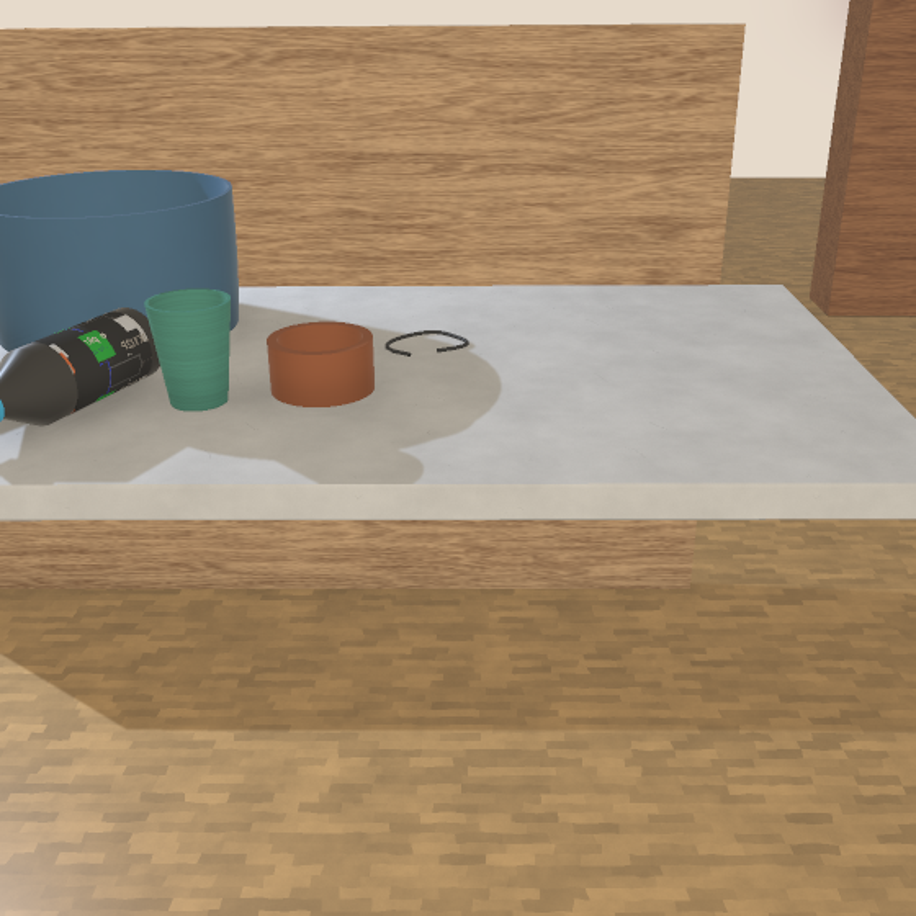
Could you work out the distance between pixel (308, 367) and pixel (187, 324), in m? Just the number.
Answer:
0.105
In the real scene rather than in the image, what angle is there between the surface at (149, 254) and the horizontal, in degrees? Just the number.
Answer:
89
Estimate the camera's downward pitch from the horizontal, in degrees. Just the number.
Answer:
25
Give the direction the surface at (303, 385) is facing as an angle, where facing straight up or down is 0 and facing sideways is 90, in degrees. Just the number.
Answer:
90
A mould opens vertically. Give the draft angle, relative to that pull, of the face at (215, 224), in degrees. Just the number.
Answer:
0
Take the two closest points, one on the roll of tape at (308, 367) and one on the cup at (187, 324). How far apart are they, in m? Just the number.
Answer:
0.032
